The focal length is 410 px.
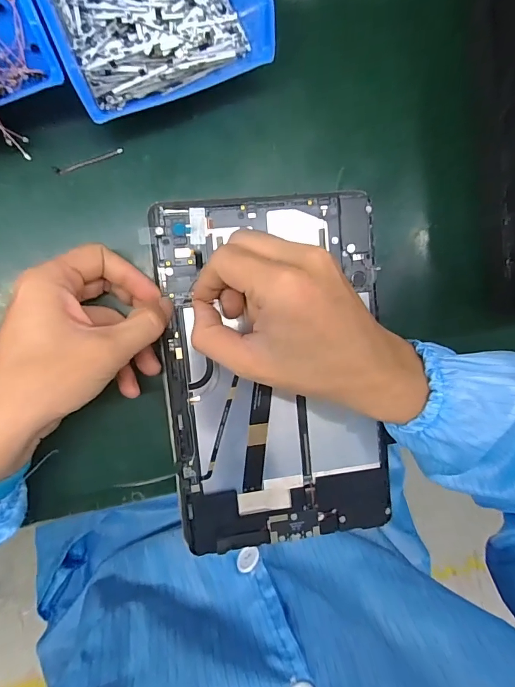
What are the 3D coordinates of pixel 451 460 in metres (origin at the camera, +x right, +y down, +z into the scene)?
(0.117, 0.071, 0.248)

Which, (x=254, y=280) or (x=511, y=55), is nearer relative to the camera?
(x=254, y=280)

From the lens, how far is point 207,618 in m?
0.28

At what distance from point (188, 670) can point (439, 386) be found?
21.9 centimetres

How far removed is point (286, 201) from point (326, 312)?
0.353ft

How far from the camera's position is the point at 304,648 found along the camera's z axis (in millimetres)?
234

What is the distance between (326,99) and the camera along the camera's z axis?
0.994 ft

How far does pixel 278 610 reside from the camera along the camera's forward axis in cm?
26.3

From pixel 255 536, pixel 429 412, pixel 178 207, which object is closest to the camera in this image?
pixel 429 412

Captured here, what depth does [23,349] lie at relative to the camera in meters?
0.21

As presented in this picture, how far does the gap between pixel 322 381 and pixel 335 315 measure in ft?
0.13

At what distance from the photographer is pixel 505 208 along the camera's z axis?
0.30 m

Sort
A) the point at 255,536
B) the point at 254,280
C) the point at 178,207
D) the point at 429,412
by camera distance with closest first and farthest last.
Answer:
the point at 254,280 → the point at 429,412 → the point at 178,207 → the point at 255,536

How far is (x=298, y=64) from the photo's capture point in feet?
0.97

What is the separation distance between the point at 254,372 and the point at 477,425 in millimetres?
131

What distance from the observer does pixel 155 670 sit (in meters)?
0.24

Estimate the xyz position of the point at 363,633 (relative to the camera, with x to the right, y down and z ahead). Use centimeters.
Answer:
(6.5, 17.8, 25.2)

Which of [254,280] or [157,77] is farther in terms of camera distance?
[157,77]

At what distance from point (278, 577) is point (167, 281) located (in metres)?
0.22

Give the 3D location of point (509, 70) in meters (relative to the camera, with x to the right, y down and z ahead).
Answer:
(0.173, -0.187, 0.282)

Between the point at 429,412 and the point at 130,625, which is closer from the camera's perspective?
the point at 429,412

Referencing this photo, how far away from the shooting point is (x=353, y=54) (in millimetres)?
300

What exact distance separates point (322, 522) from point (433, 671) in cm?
10.1
